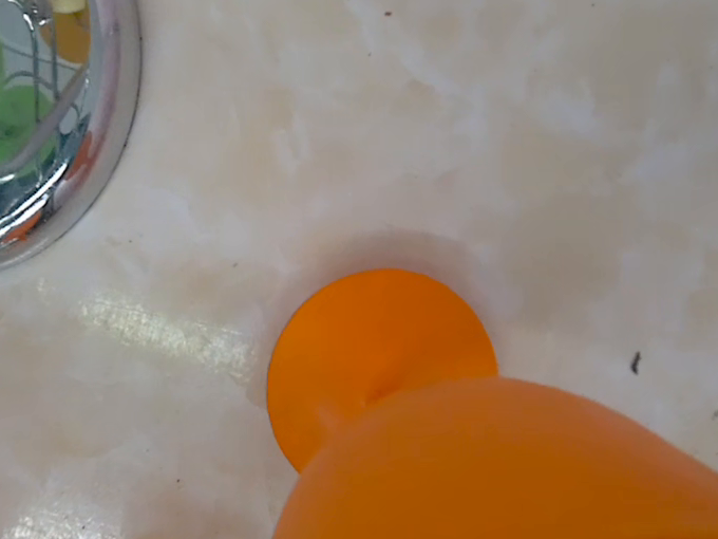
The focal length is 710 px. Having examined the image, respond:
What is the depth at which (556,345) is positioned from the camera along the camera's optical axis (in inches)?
9.94

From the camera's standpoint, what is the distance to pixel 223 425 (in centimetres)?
24.7

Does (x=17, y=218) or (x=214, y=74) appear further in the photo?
(x=214, y=74)

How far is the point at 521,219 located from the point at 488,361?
0.151 feet

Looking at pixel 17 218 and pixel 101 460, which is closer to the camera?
pixel 17 218

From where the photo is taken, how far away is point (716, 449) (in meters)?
0.257

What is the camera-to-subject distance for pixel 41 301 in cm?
24.1

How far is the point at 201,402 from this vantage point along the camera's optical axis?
24.6 centimetres

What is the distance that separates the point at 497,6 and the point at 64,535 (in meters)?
0.230

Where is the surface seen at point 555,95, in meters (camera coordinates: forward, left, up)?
(0.248, -0.062, 0.053)

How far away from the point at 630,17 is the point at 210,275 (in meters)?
0.159

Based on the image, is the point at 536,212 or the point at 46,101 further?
the point at 536,212

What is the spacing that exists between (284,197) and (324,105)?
1.26 inches

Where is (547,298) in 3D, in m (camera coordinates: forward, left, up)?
(0.252, -0.060, -0.010)

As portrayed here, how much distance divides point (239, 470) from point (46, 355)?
0.262ft

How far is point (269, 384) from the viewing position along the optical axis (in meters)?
0.245

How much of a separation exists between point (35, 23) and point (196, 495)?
161 millimetres

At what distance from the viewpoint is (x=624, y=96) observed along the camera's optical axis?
0.819 ft

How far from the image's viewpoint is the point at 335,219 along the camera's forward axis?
246 mm

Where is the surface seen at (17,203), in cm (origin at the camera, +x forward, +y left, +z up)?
(22.0, 11.4, 2.0)

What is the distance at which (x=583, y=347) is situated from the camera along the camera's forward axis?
0.830ft
